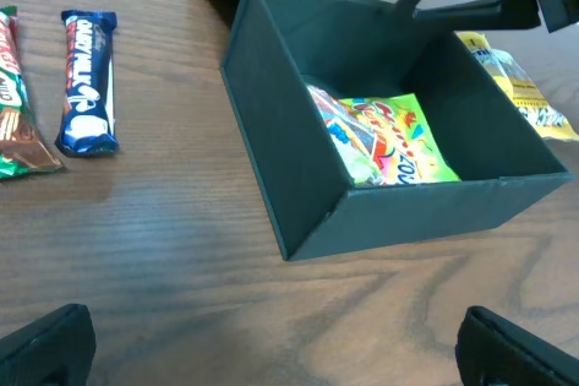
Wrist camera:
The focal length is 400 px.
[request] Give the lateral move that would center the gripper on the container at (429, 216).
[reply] right by 9.8 cm
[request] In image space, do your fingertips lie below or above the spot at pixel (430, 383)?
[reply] above
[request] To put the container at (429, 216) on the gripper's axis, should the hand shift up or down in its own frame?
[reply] down
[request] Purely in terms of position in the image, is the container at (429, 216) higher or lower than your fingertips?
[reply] higher
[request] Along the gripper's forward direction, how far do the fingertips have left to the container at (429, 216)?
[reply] 14.3 cm
